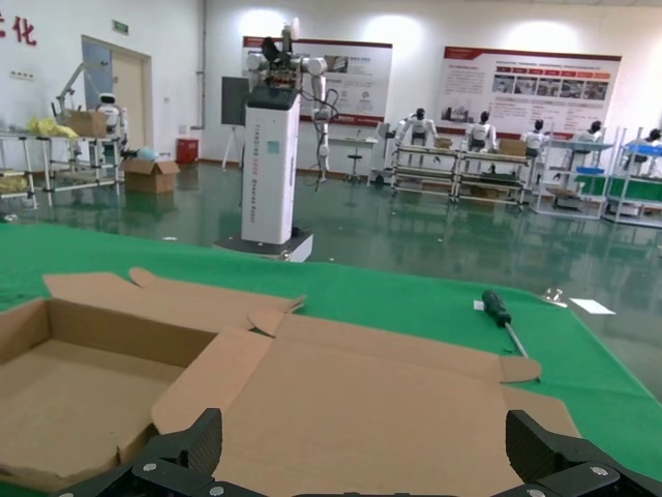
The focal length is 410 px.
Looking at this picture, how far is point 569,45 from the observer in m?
5.979

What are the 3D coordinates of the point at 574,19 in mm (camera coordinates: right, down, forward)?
(3555, -3412, 5899)

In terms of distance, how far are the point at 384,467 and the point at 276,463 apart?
0.249 ft

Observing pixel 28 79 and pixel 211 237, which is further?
pixel 28 79

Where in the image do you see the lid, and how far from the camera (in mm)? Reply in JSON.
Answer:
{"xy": [383, 398], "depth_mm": 354}

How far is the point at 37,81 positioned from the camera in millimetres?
4643

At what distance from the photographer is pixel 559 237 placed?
467.6 centimetres

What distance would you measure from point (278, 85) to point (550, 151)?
16.334ft

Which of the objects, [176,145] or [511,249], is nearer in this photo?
[511,249]

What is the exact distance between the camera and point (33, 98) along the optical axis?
4624 mm

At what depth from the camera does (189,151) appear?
6.849 metres

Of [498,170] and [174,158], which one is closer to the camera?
[498,170]

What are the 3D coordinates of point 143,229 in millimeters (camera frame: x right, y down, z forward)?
(-1717, -195, 3649)

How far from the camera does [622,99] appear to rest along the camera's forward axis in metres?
6.014

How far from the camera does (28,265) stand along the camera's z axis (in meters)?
0.692

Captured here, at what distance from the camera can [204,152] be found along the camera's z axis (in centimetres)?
728.8

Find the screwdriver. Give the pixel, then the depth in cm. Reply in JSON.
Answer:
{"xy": [502, 315], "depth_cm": 63.6}

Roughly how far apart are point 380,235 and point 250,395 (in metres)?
3.809

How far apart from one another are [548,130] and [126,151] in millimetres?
6185
